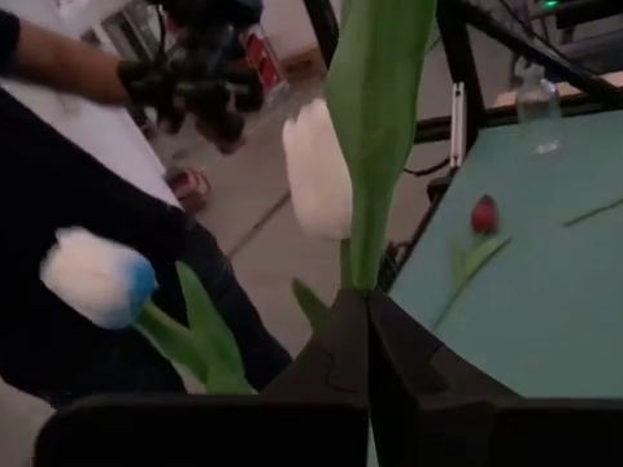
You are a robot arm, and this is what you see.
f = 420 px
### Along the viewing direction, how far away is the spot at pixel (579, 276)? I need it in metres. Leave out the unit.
0.439

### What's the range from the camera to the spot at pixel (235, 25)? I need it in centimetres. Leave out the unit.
42.2

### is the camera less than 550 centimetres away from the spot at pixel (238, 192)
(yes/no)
yes

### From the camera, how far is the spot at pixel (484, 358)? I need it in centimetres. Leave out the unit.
41.3

